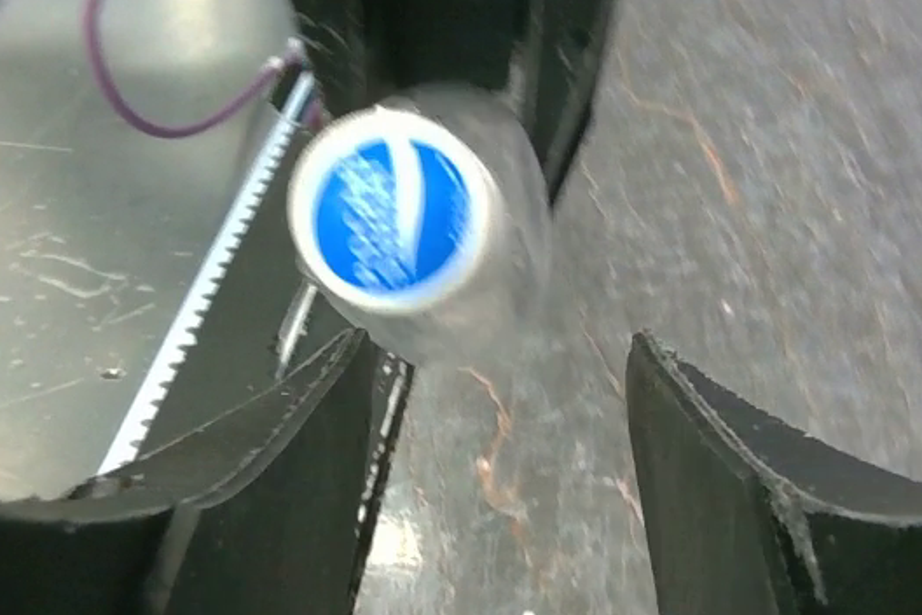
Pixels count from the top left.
Question: Current distance from fingertips to the bottle (cm)? Answer in JSON.
Answer: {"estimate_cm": 4.4}

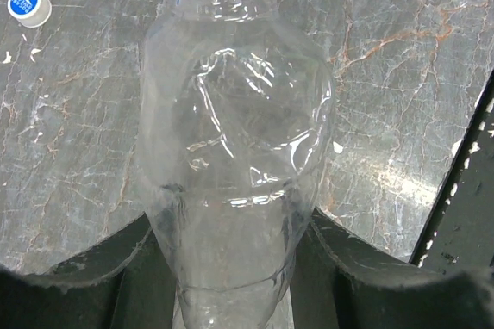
Question: Current distance from fingertips to the bottle near (238,98) (cm)? Answer in JSON.
Answer: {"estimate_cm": 7.8}

